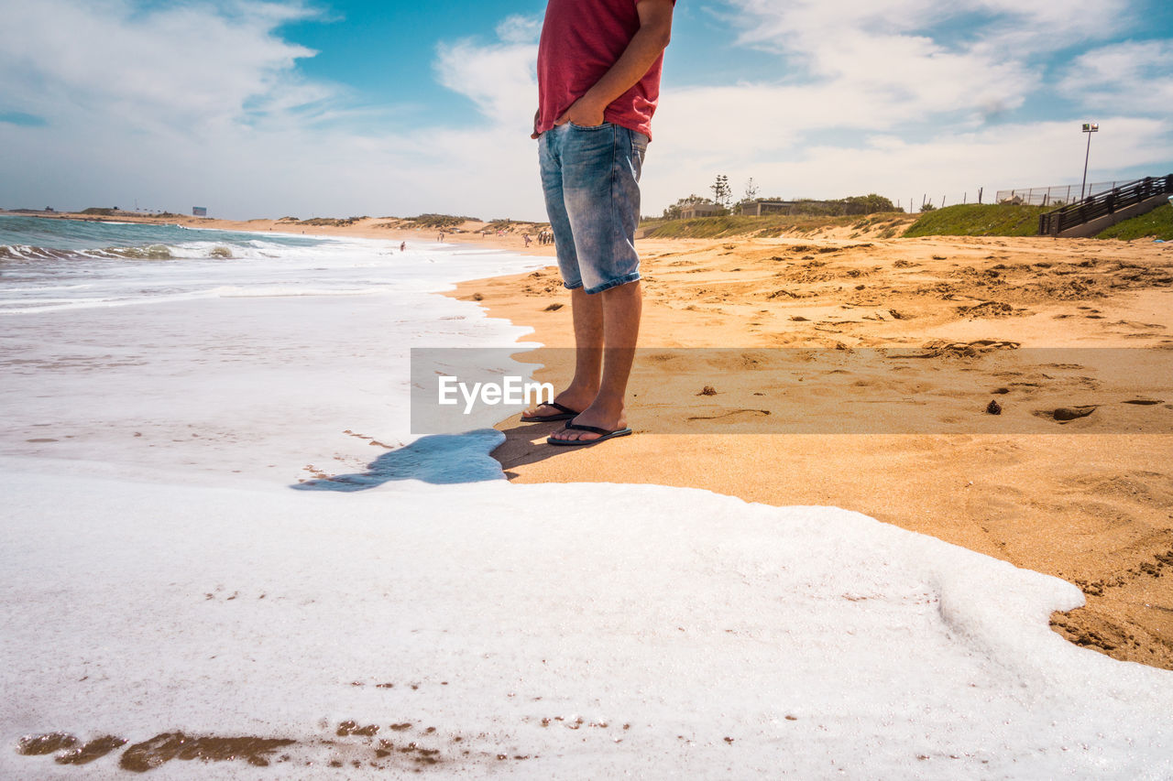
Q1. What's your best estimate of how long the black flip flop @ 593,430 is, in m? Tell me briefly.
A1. 0.26 metres or so.

